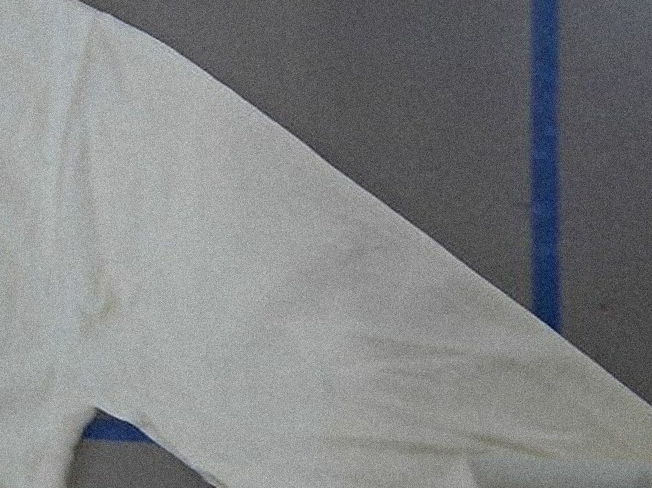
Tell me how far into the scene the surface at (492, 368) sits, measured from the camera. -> 311 mm
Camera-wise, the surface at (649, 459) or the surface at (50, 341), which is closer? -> the surface at (649, 459)
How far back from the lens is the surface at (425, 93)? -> 332 mm
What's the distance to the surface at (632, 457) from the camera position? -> 291 mm
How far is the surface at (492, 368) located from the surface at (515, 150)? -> 86 mm
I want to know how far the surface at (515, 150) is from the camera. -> 319 mm
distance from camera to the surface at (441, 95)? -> 330 mm
